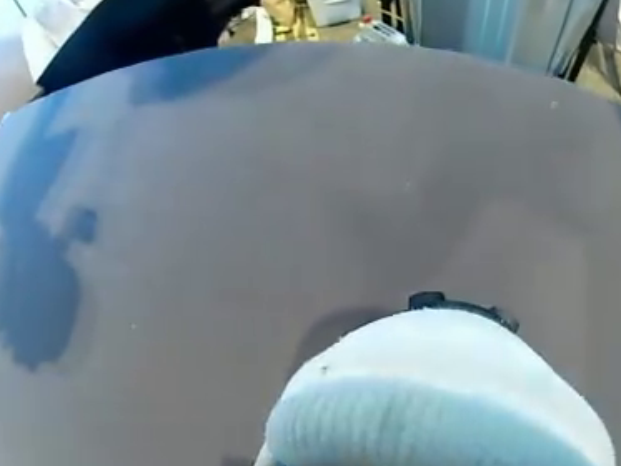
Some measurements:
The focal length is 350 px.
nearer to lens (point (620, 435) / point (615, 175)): point (620, 435)
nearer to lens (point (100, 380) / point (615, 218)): point (615, 218)
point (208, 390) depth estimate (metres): 0.151
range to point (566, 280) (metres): 0.131
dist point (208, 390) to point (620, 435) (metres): 0.196
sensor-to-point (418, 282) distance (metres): 0.149
